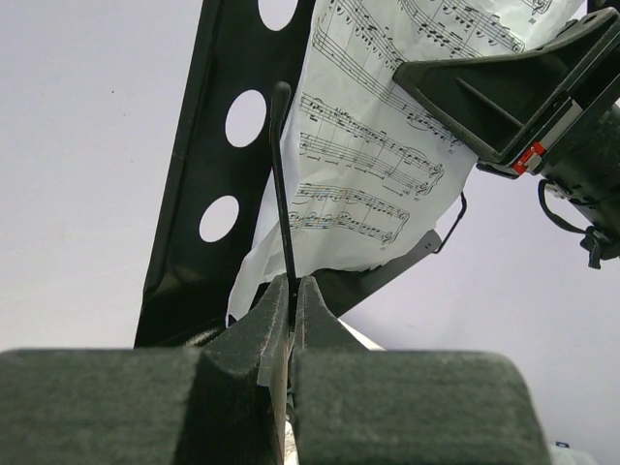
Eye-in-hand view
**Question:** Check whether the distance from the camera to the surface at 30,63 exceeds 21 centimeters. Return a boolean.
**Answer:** true

